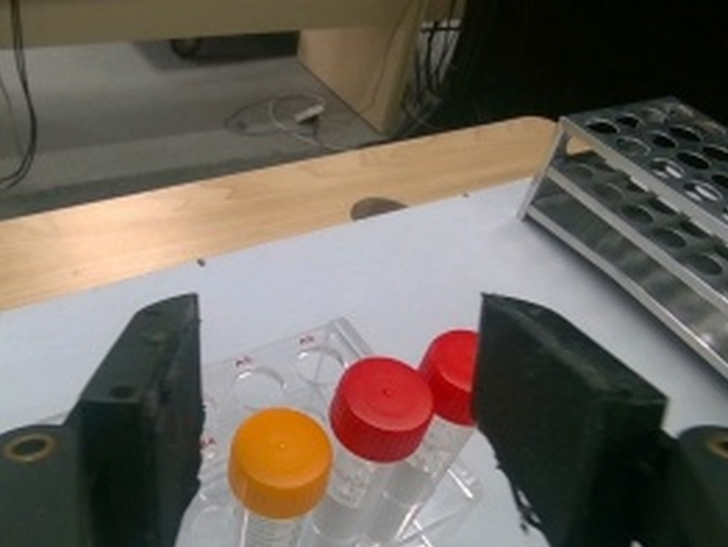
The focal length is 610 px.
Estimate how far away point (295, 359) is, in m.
0.21
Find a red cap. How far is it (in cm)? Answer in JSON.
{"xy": [382, 404], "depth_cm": 12.5}
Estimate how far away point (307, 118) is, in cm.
192.4
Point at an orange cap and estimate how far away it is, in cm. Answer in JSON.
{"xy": [279, 456], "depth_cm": 12.1}
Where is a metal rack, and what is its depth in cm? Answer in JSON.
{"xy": [726, 237], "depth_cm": 29.5}
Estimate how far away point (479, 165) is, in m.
0.49
